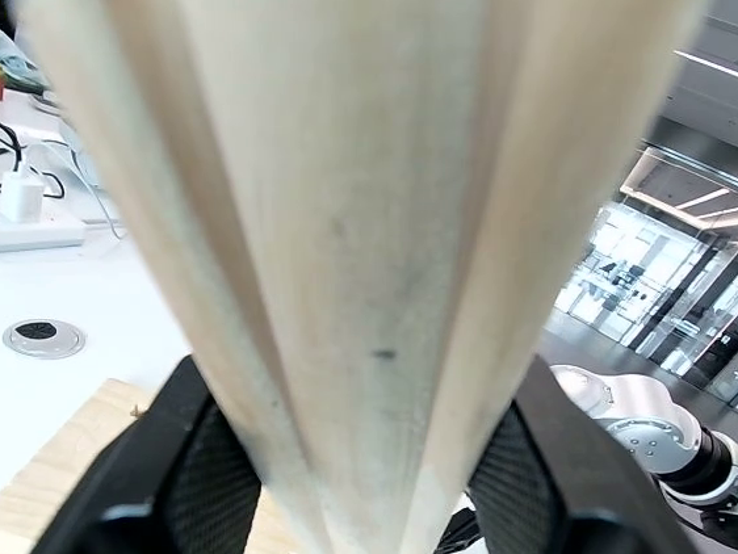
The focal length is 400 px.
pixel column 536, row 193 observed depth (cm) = 4.3
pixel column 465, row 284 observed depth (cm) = 4.8
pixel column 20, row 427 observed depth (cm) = 26.8
